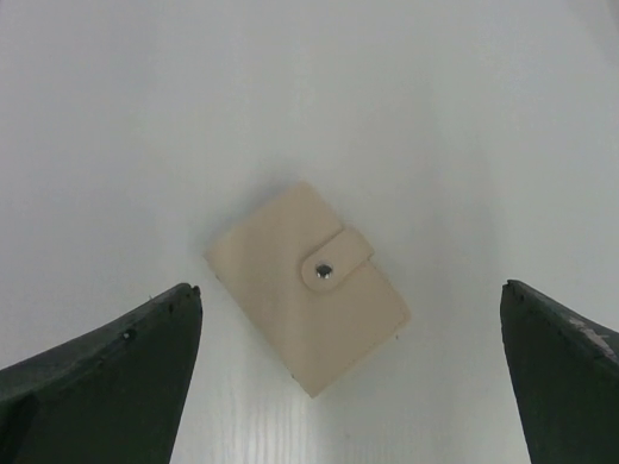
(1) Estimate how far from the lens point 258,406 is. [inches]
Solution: Roughly 11.7 in
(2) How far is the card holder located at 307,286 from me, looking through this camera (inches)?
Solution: Roughly 11.3 in
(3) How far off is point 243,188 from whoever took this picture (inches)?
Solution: Roughly 12.9 in
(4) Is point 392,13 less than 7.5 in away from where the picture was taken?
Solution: Nope
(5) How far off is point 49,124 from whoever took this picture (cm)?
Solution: Roughly 34.2 cm
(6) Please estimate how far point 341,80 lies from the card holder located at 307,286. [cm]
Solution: Roughly 14.6 cm
